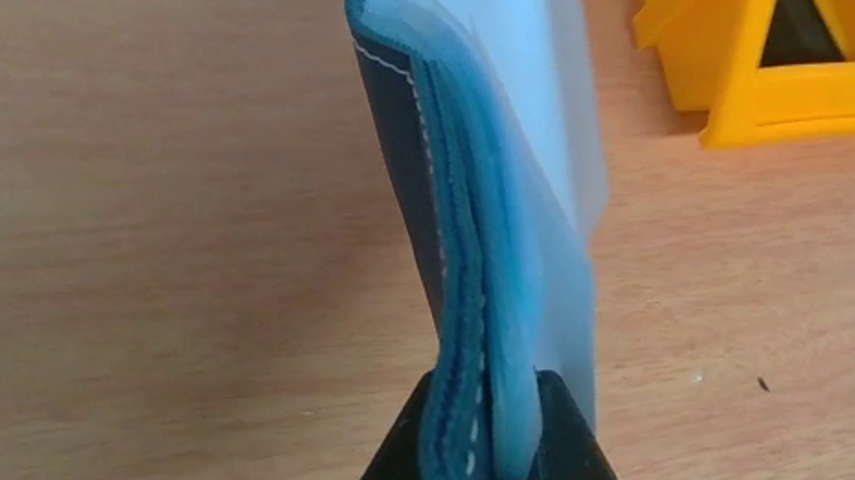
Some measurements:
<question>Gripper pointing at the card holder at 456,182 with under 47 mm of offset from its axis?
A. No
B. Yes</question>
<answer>B. Yes</answer>
